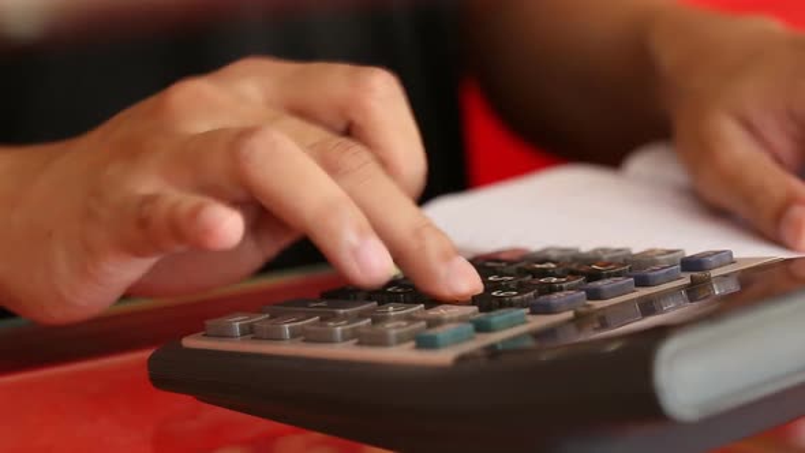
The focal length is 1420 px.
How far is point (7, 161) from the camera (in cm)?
46.5
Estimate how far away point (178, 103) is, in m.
0.431
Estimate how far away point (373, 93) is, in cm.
44.2
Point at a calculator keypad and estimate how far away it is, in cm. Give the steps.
Location: (486, 317)
Endpoints: (183, 341), (768, 259)
Size in the image = √((768 - 183)² + (341 - 259)²) = 591 px
Real size ≈ 14.5 cm
Distance from the camera = focal length × real size / size in the image = 1420 × 14.5 / 591 = 34.8 cm
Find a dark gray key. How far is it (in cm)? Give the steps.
Location: (321, 307)
Endpoints: (264, 309), (377, 304)
Size in the image = √((377 - 264)² + (309 - 304)²) = 113 px
Real size ≈ 2.9 cm
Distance from the camera = focal length × real size / size in the image = 1420 × 2.9 / 113 = 36.4 cm
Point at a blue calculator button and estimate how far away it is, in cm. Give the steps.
Location: (445, 336)
Endpoints: (416, 343), (474, 329)
Size in the image = √((474 - 416)² + (343 - 329)²) = 60 px
Real size ≈ 1.3 cm
Distance from the camera = focal length × real size / size in the image = 1420 × 1.3 / 60 = 30.8 cm
